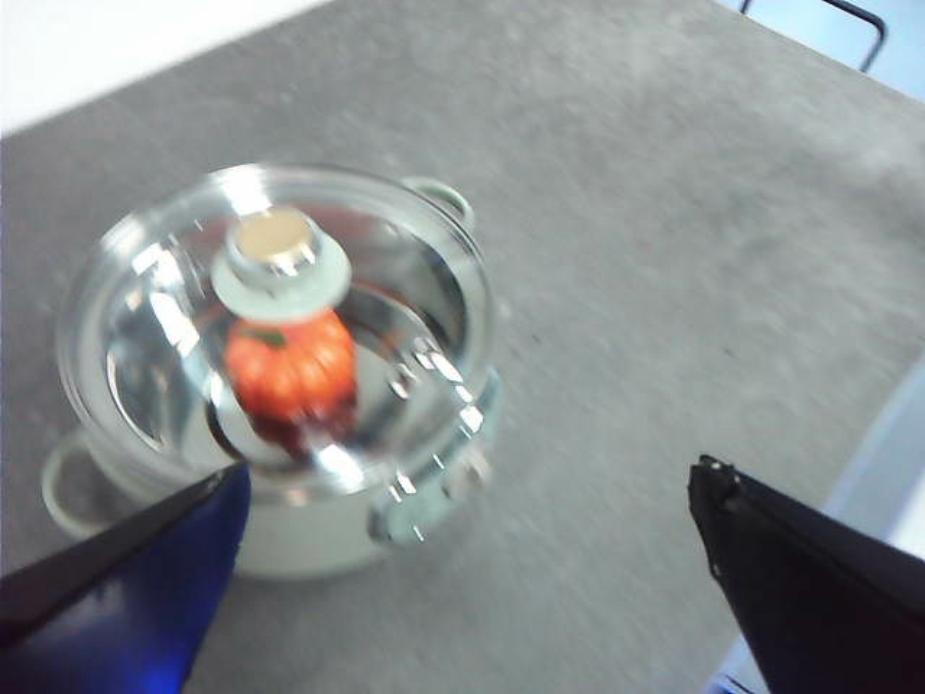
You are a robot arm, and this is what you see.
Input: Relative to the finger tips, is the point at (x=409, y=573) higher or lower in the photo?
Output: Lower.
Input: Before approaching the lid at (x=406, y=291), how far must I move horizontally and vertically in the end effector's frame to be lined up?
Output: 1.9 inches left; 2.1 inches down.
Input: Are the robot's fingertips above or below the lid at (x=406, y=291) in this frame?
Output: Below.
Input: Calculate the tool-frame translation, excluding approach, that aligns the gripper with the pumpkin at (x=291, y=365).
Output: 4.3 inches left; 3.0 inches down.
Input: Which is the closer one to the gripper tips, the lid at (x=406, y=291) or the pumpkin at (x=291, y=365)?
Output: The pumpkin.
